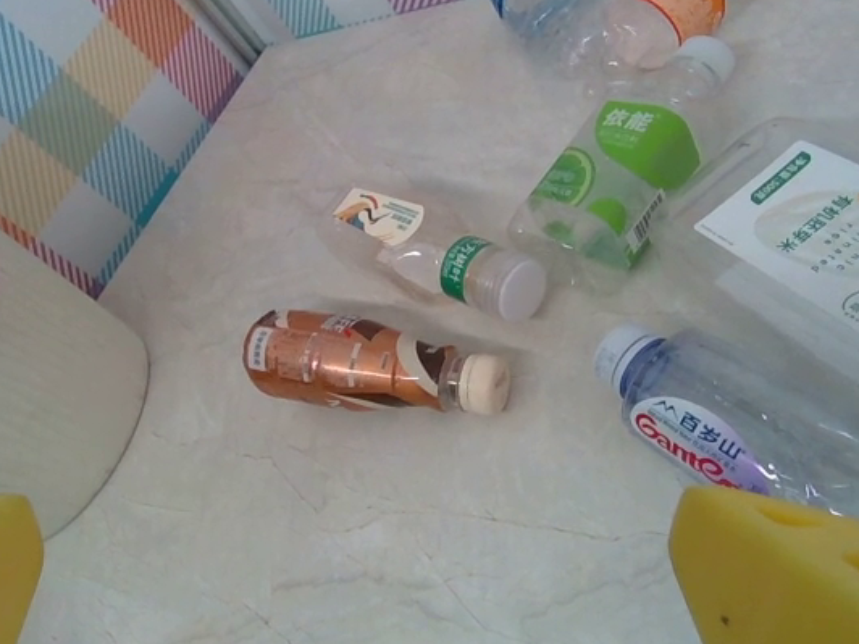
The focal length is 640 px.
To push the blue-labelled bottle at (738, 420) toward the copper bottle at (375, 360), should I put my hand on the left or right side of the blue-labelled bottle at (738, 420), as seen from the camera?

right

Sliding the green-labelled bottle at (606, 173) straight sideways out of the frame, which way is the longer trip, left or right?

left

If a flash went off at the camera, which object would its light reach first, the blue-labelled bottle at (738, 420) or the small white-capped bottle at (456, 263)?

the blue-labelled bottle

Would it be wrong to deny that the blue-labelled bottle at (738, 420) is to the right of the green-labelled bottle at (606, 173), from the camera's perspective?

yes

